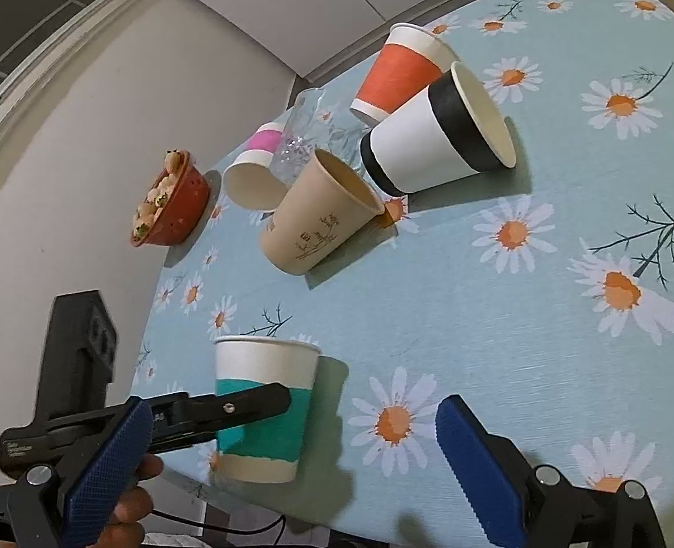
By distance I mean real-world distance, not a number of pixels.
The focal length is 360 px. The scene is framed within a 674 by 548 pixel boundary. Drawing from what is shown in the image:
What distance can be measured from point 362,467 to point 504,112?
27.0 cm

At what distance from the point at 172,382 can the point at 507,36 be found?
538 millimetres

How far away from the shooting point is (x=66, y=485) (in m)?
0.05

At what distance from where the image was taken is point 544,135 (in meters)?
0.21

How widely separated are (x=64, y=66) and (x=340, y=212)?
1074 millimetres

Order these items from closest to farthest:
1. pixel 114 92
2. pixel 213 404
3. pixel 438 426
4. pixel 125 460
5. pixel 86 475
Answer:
pixel 86 475 < pixel 125 460 < pixel 438 426 < pixel 213 404 < pixel 114 92

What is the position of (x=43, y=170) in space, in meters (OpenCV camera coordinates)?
(-0.702, -0.274, 0.641)

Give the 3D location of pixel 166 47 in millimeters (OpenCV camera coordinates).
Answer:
(-580, -842, 1020)

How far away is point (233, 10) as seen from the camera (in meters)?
1.22

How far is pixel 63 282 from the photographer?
64.8 centimetres

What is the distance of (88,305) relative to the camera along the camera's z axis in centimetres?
17.7

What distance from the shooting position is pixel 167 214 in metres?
0.50

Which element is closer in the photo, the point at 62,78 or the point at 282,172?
the point at 282,172

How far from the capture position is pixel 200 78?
1.12 meters

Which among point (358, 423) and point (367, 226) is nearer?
point (358, 423)

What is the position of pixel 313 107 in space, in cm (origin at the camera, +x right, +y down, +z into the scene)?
(-1.8, -15.0, 30.1)

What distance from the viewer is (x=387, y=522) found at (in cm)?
17.0

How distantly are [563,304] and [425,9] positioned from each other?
5.084 ft

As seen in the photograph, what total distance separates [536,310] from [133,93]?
117.3 cm

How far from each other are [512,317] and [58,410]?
0.823 feet

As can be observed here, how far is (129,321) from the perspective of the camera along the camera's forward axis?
756 millimetres

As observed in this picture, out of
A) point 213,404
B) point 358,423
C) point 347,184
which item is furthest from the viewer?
point 347,184

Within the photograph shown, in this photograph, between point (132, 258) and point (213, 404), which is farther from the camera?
point (132, 258)
